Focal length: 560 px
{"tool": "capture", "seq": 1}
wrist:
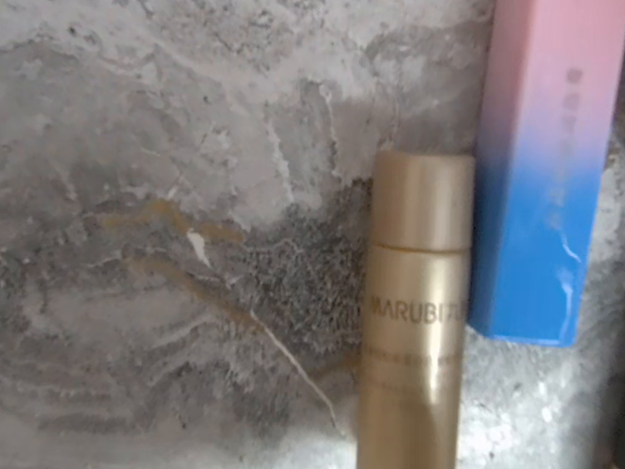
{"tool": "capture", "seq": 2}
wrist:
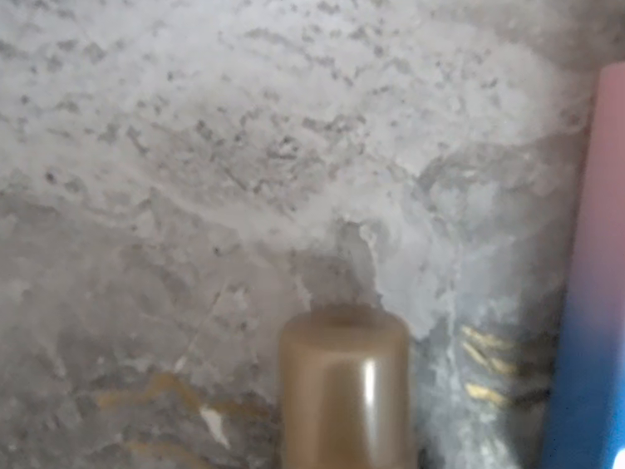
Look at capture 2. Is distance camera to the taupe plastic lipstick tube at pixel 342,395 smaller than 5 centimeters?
No
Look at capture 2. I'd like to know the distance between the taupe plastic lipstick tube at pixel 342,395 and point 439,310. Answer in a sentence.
The actual distance between the taupe plastic lipstick tube at pixel 342,395 and point 439,310 is close to 2.3 centimeters.
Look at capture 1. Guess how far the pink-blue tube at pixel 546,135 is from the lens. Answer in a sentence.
The pink-blue tube at pixel 546,135 is at a depth of 9.8 centimeters.
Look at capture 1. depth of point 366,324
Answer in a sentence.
Point 366,324 has a depth from the camera of 10.8 centimeters.
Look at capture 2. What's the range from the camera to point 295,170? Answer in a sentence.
The image puts point 295,170 at a depth of 8.6 centimeters.
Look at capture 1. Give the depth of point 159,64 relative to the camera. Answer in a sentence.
The range from the camera to point 159,64 is 11.0 centimeters.
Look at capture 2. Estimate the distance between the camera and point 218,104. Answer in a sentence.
The depth of point 218,104 is 8.4 centimeters.
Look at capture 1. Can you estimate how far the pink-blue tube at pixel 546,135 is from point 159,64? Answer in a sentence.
The 3D distance between point 159,64 and the pink-blue tube at pixel 546,135 comes to 7.4 centimeters.
